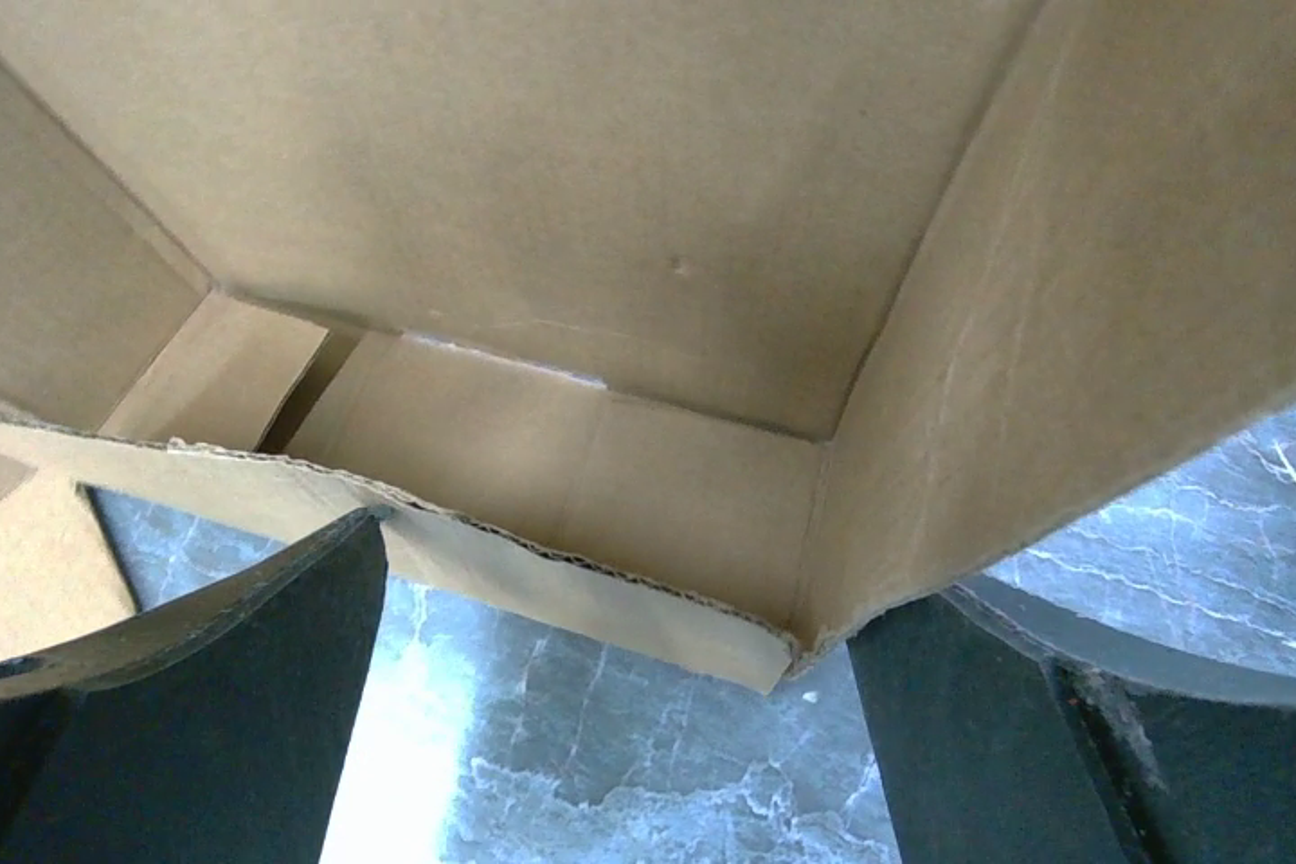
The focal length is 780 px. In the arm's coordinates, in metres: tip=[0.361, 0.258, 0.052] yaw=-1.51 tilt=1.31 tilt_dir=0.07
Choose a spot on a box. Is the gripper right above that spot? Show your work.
Box: pixel (801, 287)
Where the gripper would land: (616, 563)
Error right in the picture ≈ 0.036 m
Error up in the picture ≈ 0.034 m
Picture right, in the arm's axes = (cos(yaw), sin(yaw)) = (cos(-1.51), sin(-1.51)) = (0.061, -0.998)
Picture up, in the arm's axes = (-sin(yaw), cos(yaw)) = (0.998, 0.061)
Move = error right × picture right + error up × picture up = 0.036 × (0.061, -0.998) + 0.034 × (0.998, 0.061) = (0.036, -0.034) m
Goal = tip + move = (0.361, 0.258) + (0.036, -0.034) = (0.397, 0.224) m
Length of the move = √(0.036² + (-0.034)²) = 0.050 m
Lined up (within 0.02 m)? 0.050 ≥ 0.02, so no
